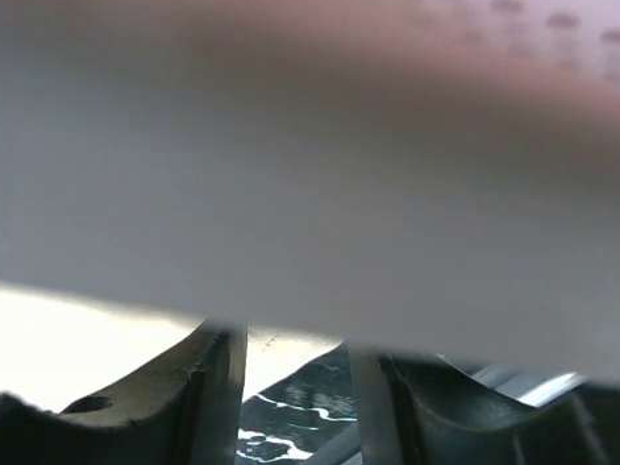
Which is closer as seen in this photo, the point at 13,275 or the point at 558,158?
the point at 558,158

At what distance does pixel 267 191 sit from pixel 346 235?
0.024 metres

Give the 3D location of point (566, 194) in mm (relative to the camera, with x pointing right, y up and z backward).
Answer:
(62, 9, -126)

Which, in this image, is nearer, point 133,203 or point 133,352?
point 133,203

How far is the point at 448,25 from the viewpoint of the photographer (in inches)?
3.86

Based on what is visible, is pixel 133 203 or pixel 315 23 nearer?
pixel 315 23

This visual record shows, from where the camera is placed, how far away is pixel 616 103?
0.359 ft

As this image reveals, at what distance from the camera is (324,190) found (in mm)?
124

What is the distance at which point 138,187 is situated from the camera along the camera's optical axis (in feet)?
0.402

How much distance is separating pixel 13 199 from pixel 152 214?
33 millimetres

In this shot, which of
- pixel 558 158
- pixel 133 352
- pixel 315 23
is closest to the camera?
pixel 315 23

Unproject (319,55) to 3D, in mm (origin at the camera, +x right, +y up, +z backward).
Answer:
(2, 35, -102)

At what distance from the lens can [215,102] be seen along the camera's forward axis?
0.108m

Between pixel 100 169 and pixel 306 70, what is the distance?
53mm

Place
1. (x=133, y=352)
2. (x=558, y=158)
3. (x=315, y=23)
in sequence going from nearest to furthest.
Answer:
(x=315, y=23), (x=558, y=158), (x=133, y=352)

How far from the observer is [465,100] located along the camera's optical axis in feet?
0.356

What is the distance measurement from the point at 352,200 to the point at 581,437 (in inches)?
3.75

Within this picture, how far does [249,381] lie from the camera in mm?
178

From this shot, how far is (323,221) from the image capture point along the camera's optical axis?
0.130 meters

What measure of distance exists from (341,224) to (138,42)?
0.062 m

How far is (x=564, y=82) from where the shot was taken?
0.106m

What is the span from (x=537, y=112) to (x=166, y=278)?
0.102m

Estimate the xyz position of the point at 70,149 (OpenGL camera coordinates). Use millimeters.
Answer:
(-54, 19, -115)
